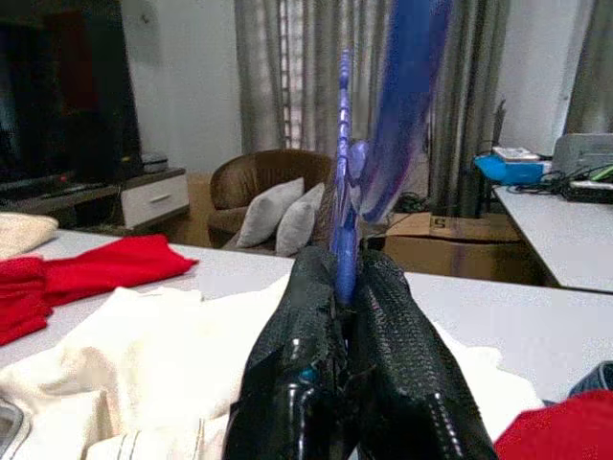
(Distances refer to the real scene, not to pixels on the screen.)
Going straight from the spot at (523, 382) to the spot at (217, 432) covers 24.3 cm.
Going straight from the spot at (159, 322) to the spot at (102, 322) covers 5.1 cm.
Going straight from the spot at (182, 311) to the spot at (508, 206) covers 88.2 cm.
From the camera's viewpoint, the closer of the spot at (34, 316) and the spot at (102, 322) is the spot at (102, 322).
